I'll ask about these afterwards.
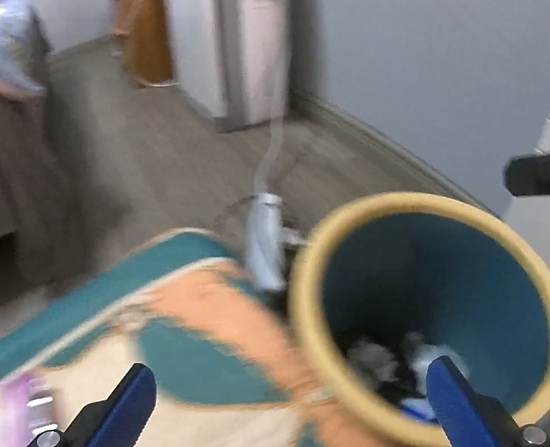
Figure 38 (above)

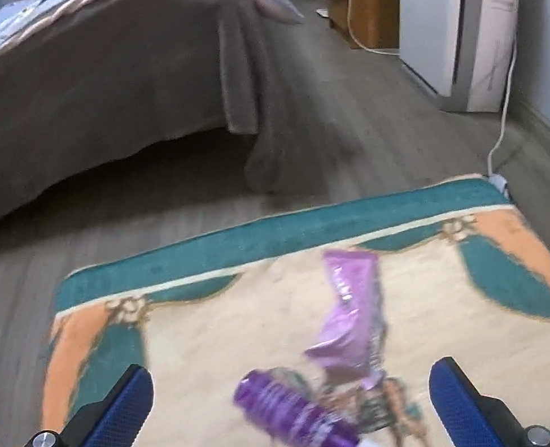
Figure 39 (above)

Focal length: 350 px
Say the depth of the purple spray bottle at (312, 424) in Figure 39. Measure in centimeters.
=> 19.3
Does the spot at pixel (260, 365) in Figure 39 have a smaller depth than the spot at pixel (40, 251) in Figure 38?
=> Yes
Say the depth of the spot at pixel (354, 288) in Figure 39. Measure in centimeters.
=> 26.2
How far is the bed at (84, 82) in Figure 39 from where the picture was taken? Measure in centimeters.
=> 59.7
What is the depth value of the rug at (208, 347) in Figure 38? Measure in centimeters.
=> 25.8
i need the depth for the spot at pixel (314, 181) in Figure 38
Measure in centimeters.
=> 81.7
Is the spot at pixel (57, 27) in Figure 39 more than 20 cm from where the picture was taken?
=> Yes
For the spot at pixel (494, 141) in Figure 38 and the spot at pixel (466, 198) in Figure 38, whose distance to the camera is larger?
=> spot at pixel (466, 198) in Figure 38
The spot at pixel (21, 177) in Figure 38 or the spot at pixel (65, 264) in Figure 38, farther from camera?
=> spot at pixel (65, 264) in Figure 38
